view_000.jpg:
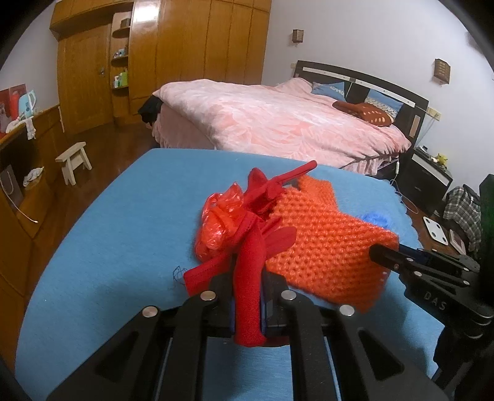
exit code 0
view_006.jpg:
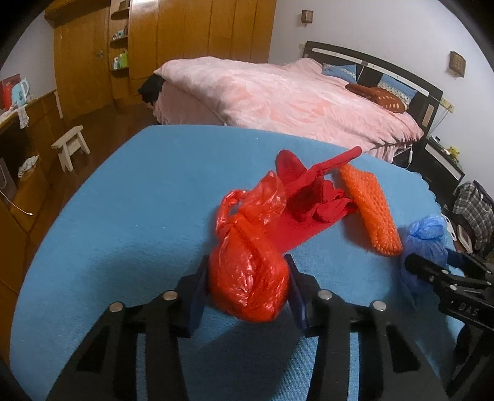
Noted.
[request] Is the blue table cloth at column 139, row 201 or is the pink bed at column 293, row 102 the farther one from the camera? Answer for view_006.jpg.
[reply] pink bed
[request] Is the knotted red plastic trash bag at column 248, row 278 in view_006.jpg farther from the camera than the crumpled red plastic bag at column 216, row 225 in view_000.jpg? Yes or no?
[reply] no
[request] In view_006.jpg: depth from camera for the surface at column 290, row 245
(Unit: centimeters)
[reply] 14.4
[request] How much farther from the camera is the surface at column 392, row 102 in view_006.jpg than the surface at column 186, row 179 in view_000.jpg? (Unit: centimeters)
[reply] 70.7
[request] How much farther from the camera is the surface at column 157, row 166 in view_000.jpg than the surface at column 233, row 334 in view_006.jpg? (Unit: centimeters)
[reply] 22.6
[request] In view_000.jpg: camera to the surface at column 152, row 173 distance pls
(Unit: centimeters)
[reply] 30.6
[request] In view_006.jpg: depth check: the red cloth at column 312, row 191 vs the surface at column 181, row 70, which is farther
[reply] surface at column 181, row 70
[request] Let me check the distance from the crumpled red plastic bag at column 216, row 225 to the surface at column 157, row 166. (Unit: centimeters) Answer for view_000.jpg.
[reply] 23.5
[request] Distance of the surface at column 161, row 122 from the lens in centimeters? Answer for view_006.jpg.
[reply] 113.7
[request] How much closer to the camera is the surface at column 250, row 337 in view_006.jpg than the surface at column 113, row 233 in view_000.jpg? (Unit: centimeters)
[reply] 9.8
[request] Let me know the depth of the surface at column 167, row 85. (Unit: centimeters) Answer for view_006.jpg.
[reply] 92.1
